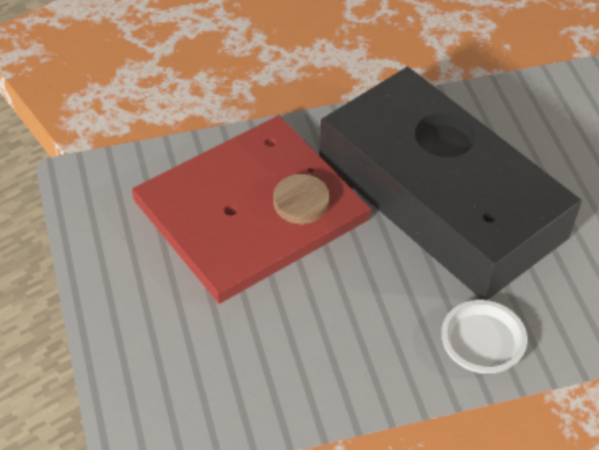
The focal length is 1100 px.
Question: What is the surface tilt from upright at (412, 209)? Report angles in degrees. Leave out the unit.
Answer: 1

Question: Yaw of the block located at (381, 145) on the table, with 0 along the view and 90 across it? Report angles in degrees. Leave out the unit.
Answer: 42

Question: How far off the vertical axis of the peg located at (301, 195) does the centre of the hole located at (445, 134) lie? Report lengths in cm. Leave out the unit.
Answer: 11.2

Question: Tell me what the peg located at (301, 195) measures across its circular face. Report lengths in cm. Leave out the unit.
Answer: 4.0

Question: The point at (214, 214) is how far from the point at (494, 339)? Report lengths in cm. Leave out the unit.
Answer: 21.8

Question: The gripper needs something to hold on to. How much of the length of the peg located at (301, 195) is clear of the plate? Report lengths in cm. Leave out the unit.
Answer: 0.8

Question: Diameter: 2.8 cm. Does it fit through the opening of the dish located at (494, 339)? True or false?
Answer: True.

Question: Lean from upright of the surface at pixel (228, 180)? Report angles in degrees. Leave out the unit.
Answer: 90

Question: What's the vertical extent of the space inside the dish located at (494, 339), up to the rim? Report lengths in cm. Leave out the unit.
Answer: 0.7

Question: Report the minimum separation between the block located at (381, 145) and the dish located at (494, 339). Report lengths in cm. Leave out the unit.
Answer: 0.5

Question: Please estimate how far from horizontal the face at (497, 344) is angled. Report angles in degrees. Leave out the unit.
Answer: 0

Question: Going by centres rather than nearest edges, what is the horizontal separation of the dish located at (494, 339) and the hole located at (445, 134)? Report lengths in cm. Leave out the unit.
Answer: 15.3

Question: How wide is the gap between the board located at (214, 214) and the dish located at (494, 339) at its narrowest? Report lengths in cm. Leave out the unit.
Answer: 10.0

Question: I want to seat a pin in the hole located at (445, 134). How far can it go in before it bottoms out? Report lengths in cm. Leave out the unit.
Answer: 1.3

